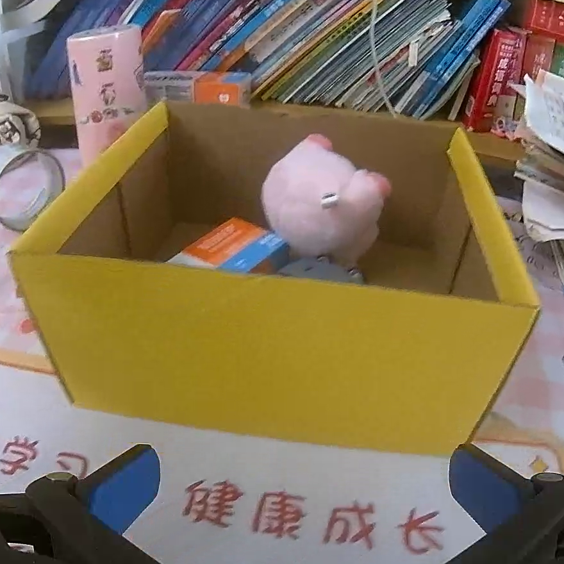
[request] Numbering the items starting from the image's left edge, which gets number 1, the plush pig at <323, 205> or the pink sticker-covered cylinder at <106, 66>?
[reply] The pink sticker-covered cylinder
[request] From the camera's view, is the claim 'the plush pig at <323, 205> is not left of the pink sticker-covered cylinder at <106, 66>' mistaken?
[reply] No
